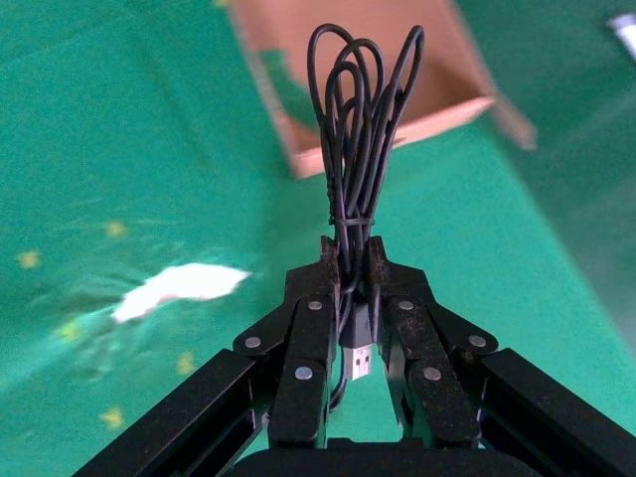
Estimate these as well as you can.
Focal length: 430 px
how far away is the box @ x=445, y=113 from the camera in this shot
around 0.376 metres
Tell me the distance from the viewpoint to point x=89, y=185.
around 0.350 metres
Could you estimate how far point x=95, y=352 is from the camera?
around 0.323 metres
I want to know how far point x=146, y=134 is from the box @ x=445, y=113.
around 0.256 metres
